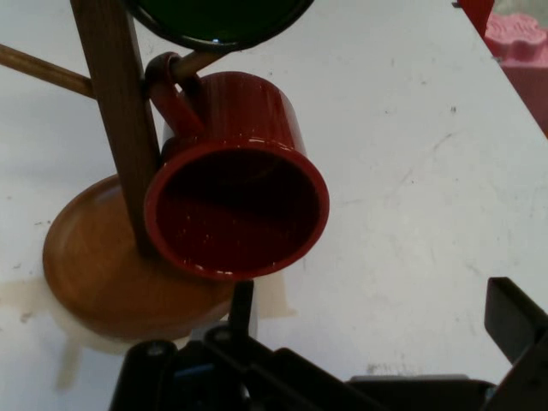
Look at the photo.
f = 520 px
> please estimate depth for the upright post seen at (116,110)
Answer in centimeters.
~26.6 cm
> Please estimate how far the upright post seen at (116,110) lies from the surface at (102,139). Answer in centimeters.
~21.4 cm
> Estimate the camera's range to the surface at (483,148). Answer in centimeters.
~45.5 cm
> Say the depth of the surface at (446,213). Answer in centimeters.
~40.2 cm
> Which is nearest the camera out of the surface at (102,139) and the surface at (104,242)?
the surface at (104,242)
